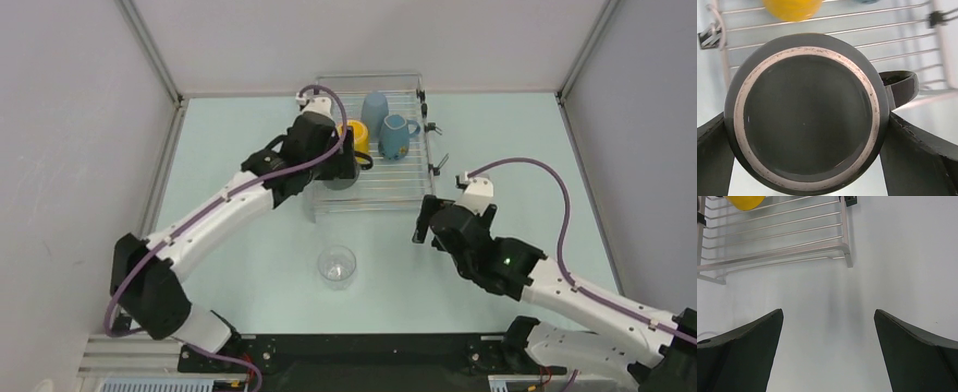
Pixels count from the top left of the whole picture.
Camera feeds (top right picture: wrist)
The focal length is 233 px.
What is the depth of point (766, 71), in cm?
11.2
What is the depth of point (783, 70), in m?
0.112
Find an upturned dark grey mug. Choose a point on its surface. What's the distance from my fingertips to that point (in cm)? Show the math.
Where the fingertips would meet: at (809, 113), depth ≈ 14.9 cm
Upturned dark grey mug: at (810, 119), depth ≈ 11.4 cm
Forward = object depth - fingertip depth = 11.4 - 14.9 = -3.5 cm
Right of the fingertips ≈ 0.1 cm
Down from the fingertips ≈ -0.1 cm
Total distance = √(forward² + right² + down²) = √((-3.5)² + 0.1² + (-0.1)²) = 3.5 cm
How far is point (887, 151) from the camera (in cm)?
11.9
